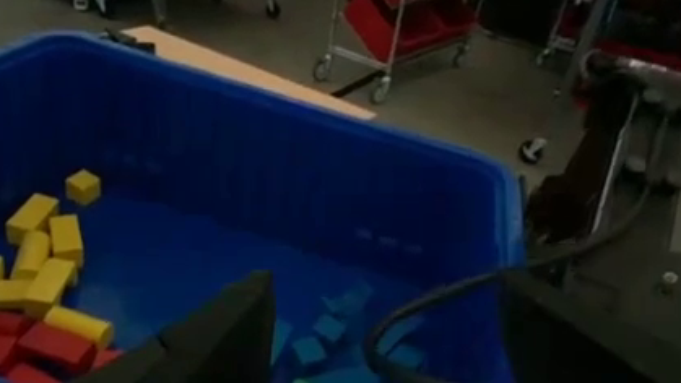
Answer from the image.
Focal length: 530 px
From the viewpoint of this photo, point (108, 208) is 0.685 m away.
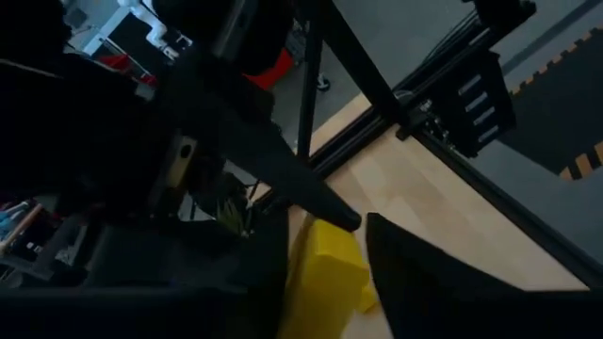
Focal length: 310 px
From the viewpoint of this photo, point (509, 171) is 1.008 m away.
